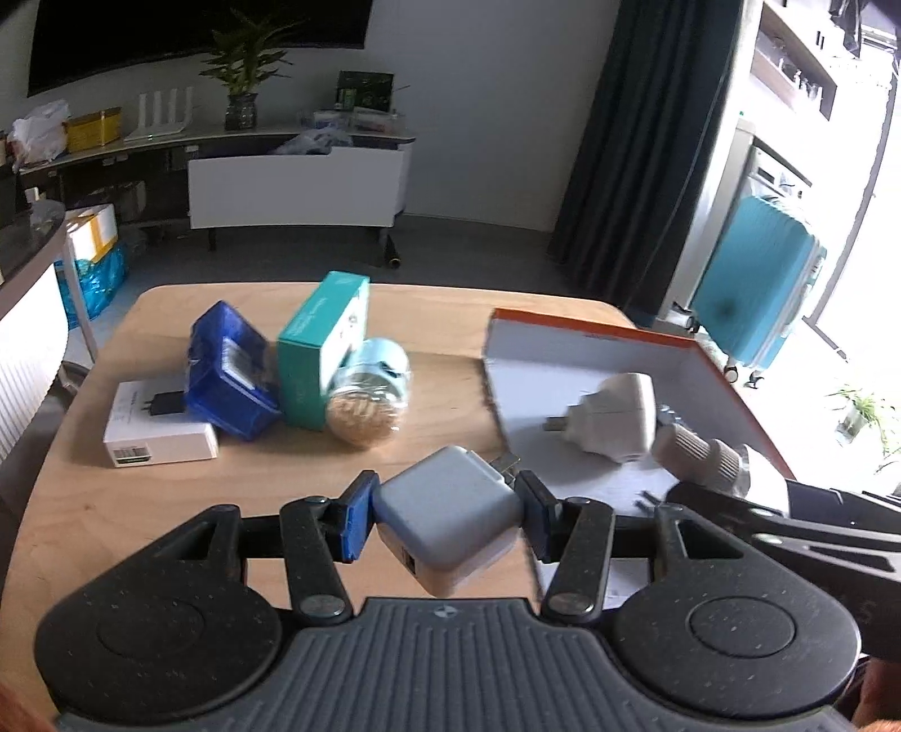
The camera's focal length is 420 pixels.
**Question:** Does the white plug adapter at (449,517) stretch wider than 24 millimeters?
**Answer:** Yes.

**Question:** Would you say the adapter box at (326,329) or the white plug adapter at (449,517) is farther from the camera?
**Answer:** The adapter box is deeper.

